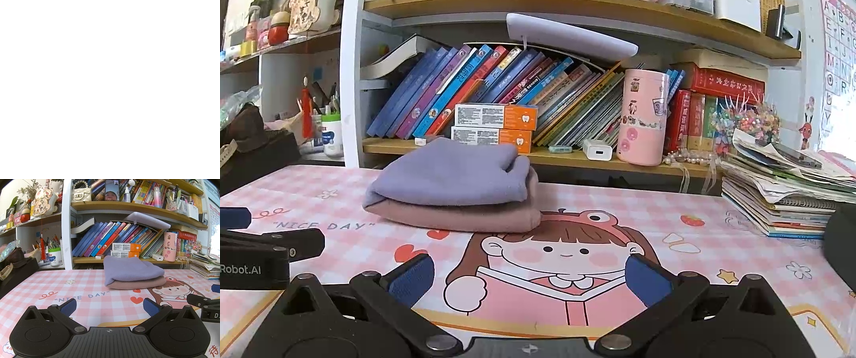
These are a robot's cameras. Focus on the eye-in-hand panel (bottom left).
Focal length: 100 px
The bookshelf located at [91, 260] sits 49.0 cm from the camera.
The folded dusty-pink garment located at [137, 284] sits 29.8 cm from the camera.
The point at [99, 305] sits 23.5 cm from the camera.
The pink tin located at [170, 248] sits 47.8 cm from the camera.
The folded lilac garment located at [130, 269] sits 31.1 cm from the camera.
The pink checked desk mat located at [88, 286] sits 32.2 cm from the camera.
